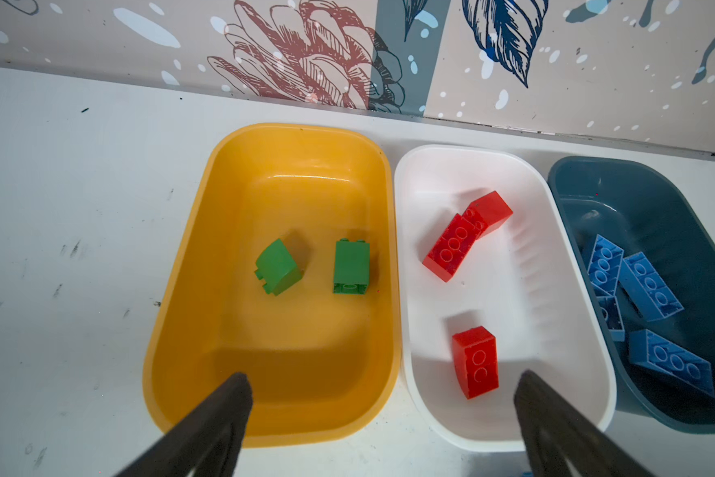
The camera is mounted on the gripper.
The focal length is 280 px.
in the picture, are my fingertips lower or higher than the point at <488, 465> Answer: The fingertips are higher in the picture.
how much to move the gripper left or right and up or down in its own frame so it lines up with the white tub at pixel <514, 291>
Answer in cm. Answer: It's 14.6 centimetres right and 10.2 centimetres down in the gripper's frame.
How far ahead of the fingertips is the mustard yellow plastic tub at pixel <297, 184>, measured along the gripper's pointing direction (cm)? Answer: About 24.1 centimetres, forward only.
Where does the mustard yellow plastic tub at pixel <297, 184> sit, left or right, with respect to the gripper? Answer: Going by the photo, left.
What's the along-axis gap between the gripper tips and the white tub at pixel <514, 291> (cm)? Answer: It's 17.2 centimetres.
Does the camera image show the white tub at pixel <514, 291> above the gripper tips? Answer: Yes.
